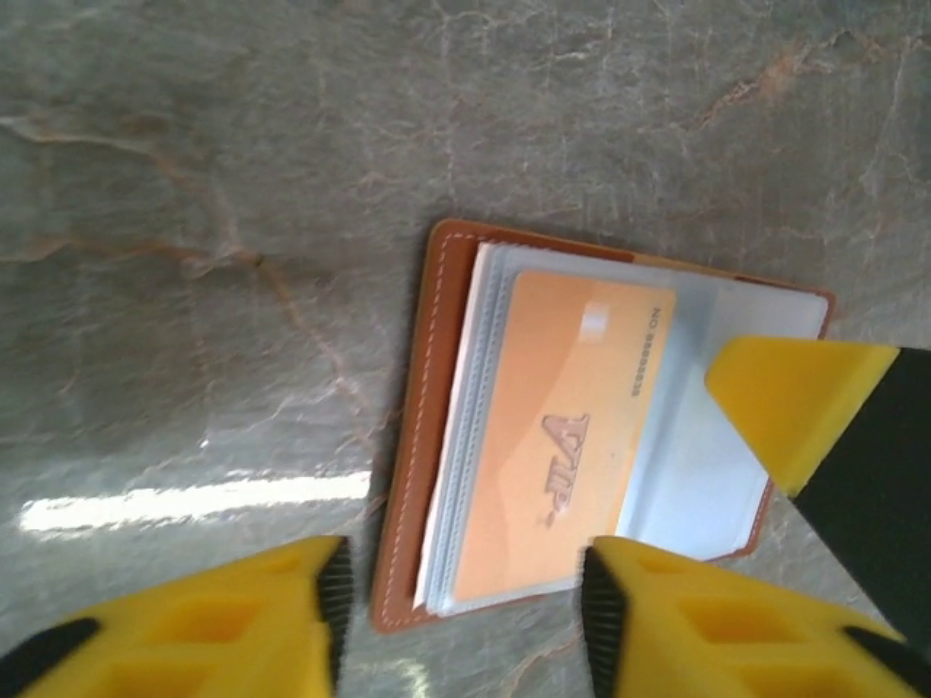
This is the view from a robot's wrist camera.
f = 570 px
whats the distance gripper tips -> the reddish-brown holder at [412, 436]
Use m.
0.04 meters
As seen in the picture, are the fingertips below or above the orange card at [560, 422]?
below
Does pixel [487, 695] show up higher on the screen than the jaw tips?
no
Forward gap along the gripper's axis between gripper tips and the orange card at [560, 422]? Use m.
0.06 meters
